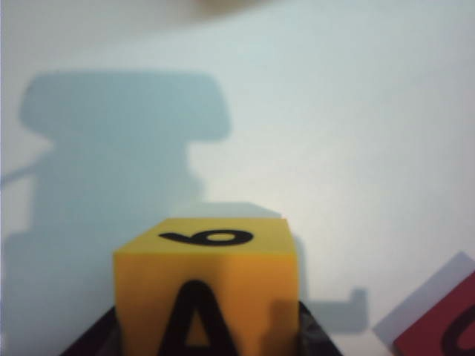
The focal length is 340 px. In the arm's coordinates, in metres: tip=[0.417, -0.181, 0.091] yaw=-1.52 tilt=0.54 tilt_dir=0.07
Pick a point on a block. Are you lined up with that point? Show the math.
Block: at (208, 285)
Spot straight below the gripper: (210, 313)
Gap right in the picture ≈ 0.001 m
Gap up in the picture ≈ 0.010 m
Picture right, in the arm's axes = (cos(yaw), sin(yaw)) = (cos(-1.52), sin(-1.52)) = (0.051, -0.999)
Picture up, in the arm's axes = (-sin(yaw), cos(yaw)) = (0.999, 0.051)
Move = gap right · picture right + gap up · picture up = 0.001 · (0.051, -0.999) + 0.010 · (0.999, 0.051) = (0.010, 0.000) m
Target = tip + move = (0.417, -0.181) + (0.010, 0.000) = (0.427, -0.181) m
Distance to move = √(0.010² + 0.000²) = 0.010 m
Lined up (within 0.02 m)? 0.010 < 0.02, so yes
